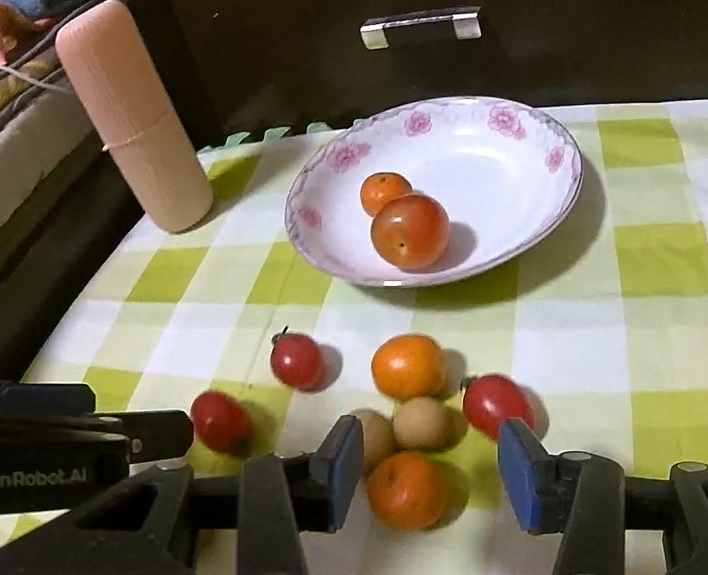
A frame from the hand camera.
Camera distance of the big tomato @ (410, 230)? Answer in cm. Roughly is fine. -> Approximately 28 cm.
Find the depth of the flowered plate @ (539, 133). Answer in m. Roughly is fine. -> Approximately 0.33 m.
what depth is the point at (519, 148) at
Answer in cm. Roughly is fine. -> Approximately 34 cm.
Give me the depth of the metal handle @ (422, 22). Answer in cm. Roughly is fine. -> Approximately 35 cm.
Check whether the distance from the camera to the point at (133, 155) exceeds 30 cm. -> Yes.
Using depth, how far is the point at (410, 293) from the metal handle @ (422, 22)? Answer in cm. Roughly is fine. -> Approximately 21 cm.
